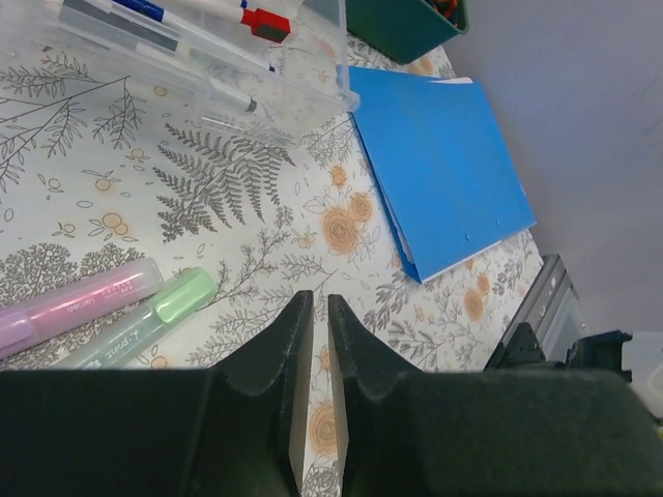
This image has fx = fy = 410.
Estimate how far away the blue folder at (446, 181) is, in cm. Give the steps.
Physical size ~ 24.1 cm
Edges: (409, 75), (473, 254)
Apparent size = sqrt((473 - 409)**2 + (254 - 75)**2) = 190 px
Distance = focal length * physical size / apparent size = 410 * 24.1 / 190 = 52.0 cm
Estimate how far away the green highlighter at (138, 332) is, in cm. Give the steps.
Physical size ~ 2.4 cm
Edges: (126, 315), (148, 346)
Apparent size = sqrt((148 - 126)**2 + (346 - 315)**2) = 38 px
Distance = focal length * physical size / apparent size = 410 * 2.4 / 38 = 25.9 cm
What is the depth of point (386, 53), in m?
0.49
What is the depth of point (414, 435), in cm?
3.7
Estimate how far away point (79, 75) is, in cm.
26.4
